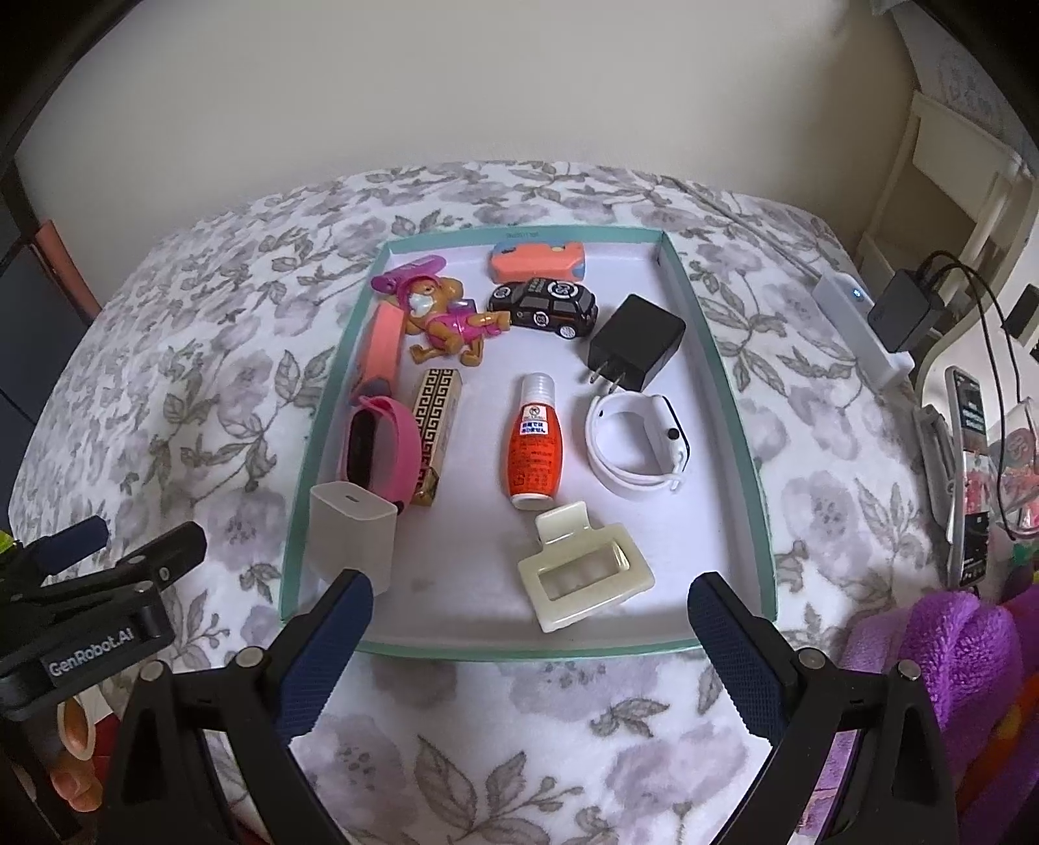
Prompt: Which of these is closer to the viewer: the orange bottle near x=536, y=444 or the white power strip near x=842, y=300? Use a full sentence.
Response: Looking at the orange bottle near x=536, y=444 and the white power strip near x=842, y=300, the camera sits closer to the orange bottle.

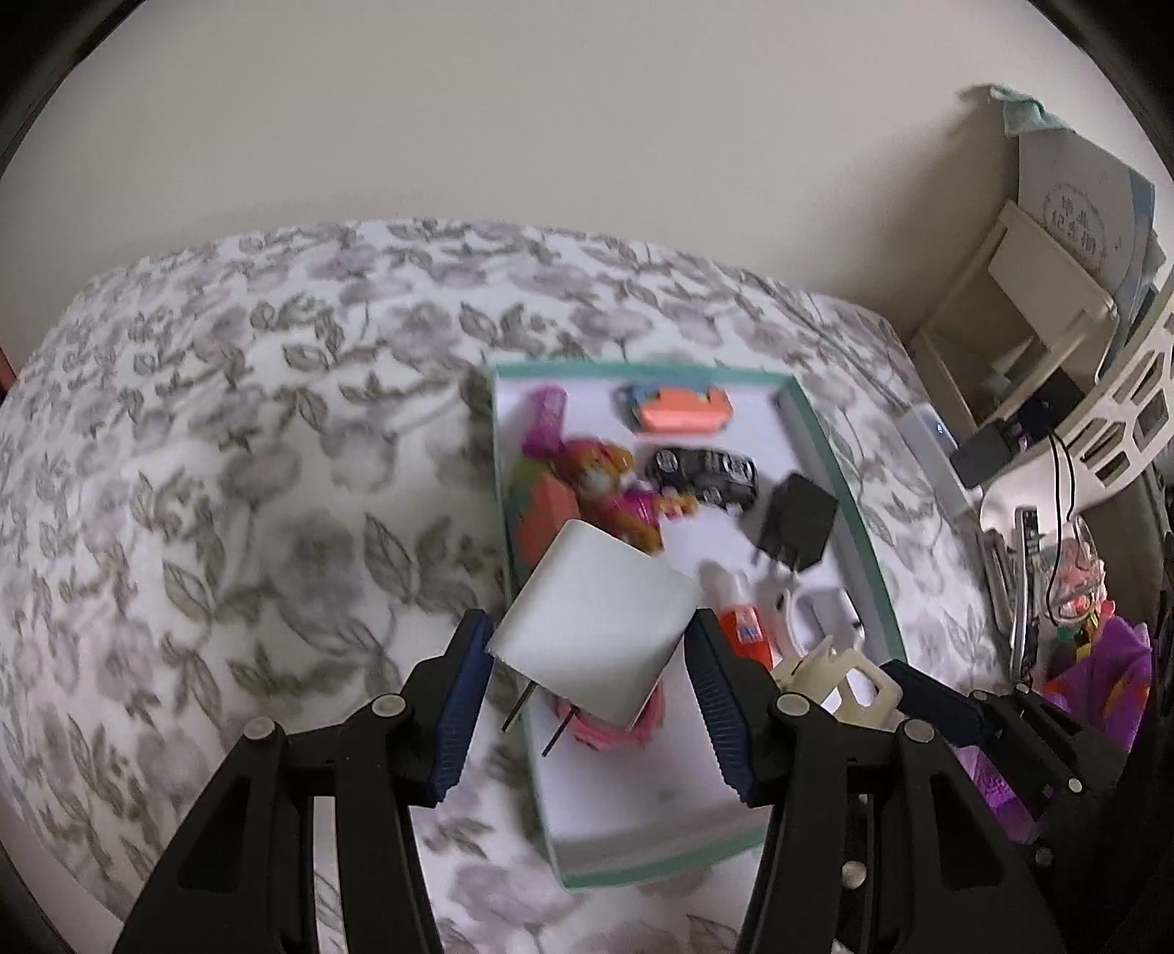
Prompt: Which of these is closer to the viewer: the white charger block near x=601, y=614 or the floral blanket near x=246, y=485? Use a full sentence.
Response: Looking at the white charger block near x=601, y=614 and the floral blanket near x=246, y=485, the camera sits closer to the white charger block.

